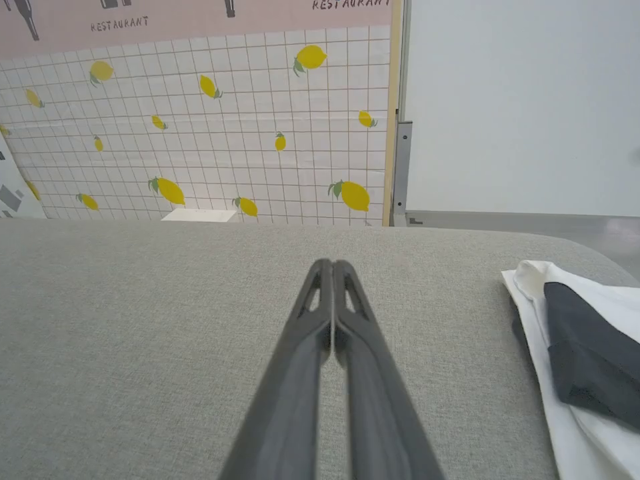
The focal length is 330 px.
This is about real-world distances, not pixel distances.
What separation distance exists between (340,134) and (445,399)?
703mm

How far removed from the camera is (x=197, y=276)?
1.160ft

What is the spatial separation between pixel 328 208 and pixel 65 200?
3.018 feet

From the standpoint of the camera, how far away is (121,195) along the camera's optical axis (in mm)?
1055

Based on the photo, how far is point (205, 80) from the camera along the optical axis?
2.682ft

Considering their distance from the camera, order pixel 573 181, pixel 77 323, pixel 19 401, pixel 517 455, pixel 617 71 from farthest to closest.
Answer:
1. pixel 573 181
2. pixel 617 71
3. pixel 77 323
4. pixel 19 401
5. pixel 517 455

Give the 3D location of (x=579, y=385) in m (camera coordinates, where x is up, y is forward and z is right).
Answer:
(-0.093, 0.205, 0.165)

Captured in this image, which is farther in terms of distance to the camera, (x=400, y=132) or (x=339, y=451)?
(x=400, y=132)

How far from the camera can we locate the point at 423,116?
0.915 metres

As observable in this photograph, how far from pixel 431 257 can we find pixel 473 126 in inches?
27.09

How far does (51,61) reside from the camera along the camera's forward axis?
2.832ft

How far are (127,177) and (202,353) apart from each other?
3.114 feet

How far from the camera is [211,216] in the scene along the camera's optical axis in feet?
3.223

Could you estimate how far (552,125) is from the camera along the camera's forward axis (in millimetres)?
864

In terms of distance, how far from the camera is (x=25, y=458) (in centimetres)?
19.9

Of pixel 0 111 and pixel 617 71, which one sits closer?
pixel 617 71

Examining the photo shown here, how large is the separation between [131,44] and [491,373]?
1.010 metres

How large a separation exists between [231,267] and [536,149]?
0.925 metres

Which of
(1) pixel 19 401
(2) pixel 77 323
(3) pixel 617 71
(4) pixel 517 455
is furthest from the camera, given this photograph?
(3) pixel 617 71

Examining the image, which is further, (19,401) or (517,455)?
(19,401)

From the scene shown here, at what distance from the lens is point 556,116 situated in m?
0.851

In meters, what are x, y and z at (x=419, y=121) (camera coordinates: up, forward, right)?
(0.333, 0.922, 0.278)

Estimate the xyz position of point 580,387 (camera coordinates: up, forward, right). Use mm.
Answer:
(-94, 205, 166)
